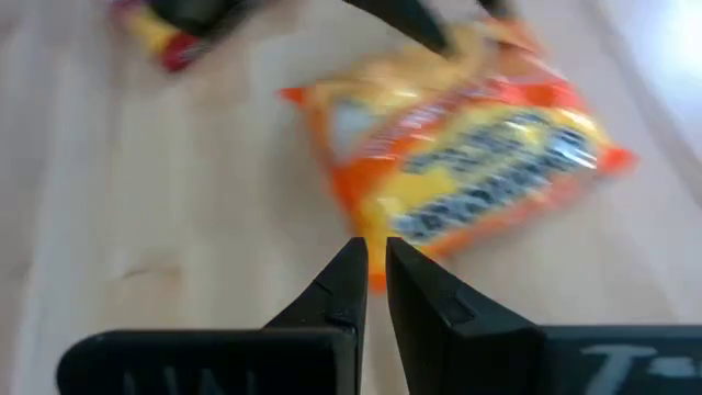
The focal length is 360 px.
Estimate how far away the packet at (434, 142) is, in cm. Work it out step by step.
Real span ≈ 12.2 cm
Edges: (334, 189), (567, 82)
Span in pixels = √((567 - 334)² + (189 - 82)²) = 256 px
Distance = focal length · real span / span in pixels = 360 · 12.2 / 256 = 17.2 cm
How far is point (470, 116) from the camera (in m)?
0.16
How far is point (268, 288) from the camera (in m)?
0.18
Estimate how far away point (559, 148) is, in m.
0.15
